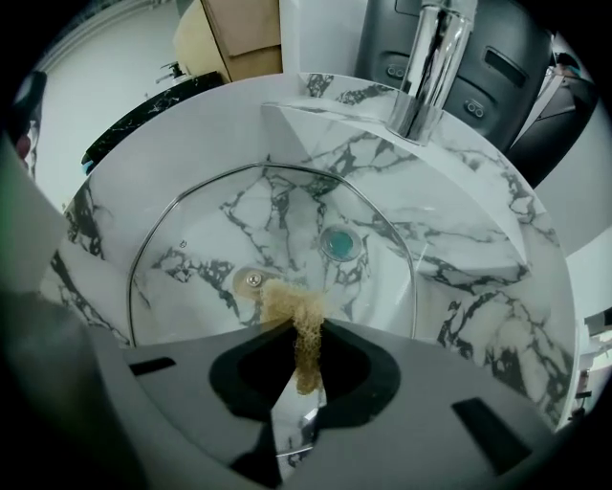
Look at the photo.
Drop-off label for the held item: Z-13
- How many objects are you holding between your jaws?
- One
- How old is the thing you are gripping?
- Can't tell from the photo
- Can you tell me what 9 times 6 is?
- 54
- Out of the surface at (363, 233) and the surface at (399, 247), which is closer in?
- the surface at (399, 247)
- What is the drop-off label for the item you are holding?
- Z-13
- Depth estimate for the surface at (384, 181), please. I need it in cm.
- about 13.2 centimeters
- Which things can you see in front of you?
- Marble-patterned basin, chrome faucet, teal drain, tan spongy piece, cardboard box
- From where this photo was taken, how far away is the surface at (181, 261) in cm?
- about 17.5 centimeters
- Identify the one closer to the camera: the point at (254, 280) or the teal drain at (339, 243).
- the point at (254, 280)
